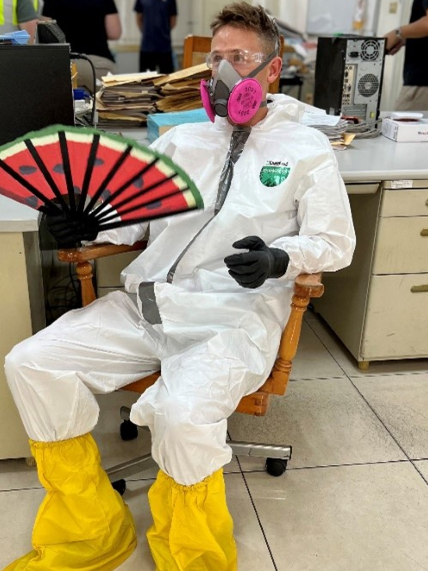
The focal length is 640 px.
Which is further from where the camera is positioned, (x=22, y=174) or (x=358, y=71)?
(x=358, y=71)

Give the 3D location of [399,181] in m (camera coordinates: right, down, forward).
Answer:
(0.60, -0.34, 2.15)

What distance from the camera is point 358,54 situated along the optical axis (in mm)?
2563

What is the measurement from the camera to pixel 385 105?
4569 millimetres

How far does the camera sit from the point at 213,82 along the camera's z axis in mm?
1572

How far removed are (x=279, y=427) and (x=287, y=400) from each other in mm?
166

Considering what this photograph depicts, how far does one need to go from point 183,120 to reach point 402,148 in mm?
828

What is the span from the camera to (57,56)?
1818 mm

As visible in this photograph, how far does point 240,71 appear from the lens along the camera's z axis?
155 cm

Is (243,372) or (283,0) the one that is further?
(283,0)

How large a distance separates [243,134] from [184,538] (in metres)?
0.96

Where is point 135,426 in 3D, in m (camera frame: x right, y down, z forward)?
(-0.25, 0.44, 1.99)

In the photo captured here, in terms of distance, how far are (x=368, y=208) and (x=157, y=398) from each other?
1212mm

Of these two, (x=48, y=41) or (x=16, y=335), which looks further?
(x=48, y=41)

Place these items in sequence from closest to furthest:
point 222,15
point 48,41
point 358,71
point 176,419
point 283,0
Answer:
point 176,419 → point 222,15 → point 48,41 → point 358,71 → point 283,0

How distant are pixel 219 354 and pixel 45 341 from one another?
40 cm

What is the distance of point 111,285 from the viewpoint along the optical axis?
107 inches

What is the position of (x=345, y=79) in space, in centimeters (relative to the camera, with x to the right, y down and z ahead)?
(51, -79, 257)

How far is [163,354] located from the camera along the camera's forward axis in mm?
1532

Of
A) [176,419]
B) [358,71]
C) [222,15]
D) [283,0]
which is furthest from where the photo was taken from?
[283,0]

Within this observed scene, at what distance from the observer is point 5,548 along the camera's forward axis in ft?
5.05

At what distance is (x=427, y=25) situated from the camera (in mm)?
3115

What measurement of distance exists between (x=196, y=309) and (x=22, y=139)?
0.56 meters
